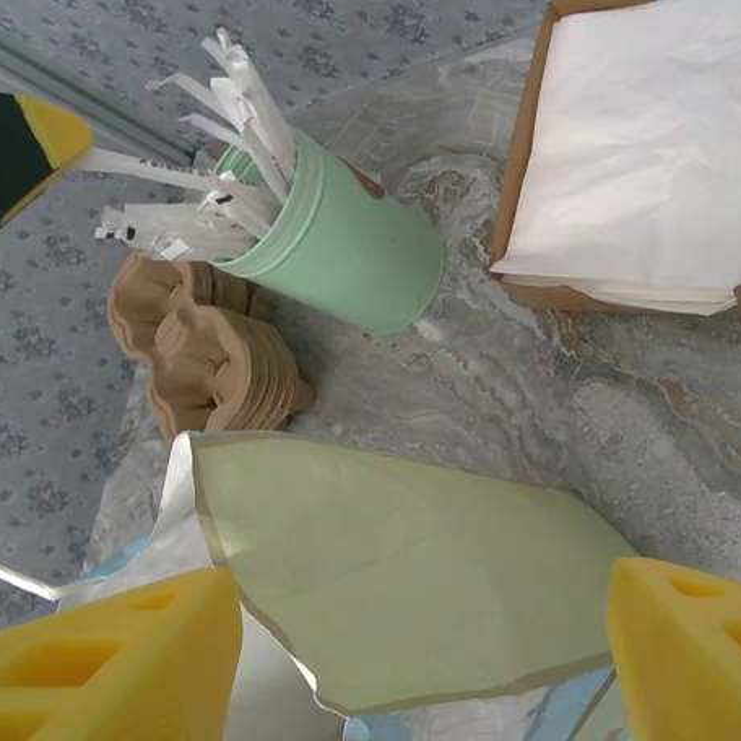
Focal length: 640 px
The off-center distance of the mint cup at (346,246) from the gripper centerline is 45 mm to the left.
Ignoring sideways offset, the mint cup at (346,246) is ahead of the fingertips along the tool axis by 347 mm.
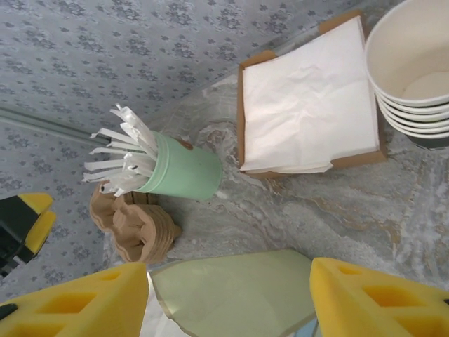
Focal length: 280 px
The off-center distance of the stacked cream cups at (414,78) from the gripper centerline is 194 mm to the right.
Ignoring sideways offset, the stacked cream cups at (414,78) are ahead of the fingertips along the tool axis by 221 mm.
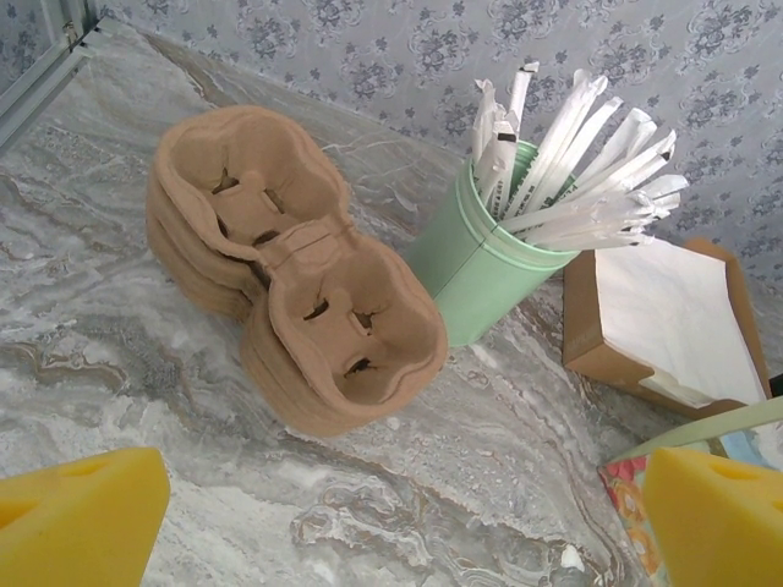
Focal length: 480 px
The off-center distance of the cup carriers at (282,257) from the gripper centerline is 72 mm to the left.
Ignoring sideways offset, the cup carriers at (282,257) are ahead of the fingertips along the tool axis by 195 mm.
